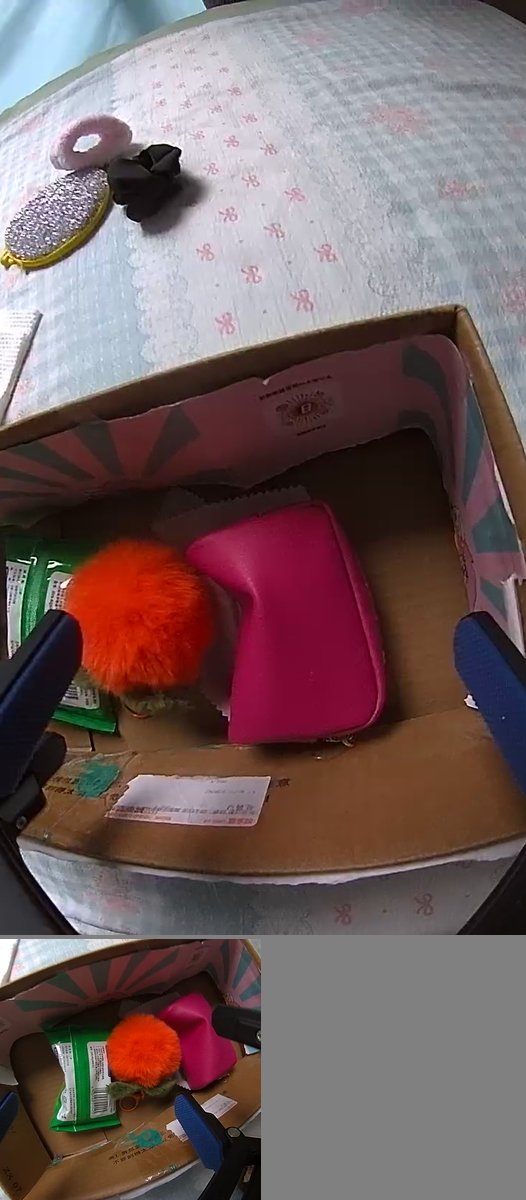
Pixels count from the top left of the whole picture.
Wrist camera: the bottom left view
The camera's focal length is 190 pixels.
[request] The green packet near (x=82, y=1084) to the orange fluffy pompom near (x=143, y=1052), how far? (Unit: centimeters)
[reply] My estimate is 6.2 cm.
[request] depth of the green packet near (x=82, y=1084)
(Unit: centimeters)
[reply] Roughly 16.8 cm.
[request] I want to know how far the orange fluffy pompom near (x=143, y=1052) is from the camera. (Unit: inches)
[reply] 6.3 in from the camera.
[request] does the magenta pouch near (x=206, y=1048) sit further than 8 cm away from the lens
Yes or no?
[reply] yes
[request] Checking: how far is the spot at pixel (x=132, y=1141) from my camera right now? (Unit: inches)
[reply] Approximately 6.7 in.
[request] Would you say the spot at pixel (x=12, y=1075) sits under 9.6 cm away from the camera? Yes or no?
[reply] no
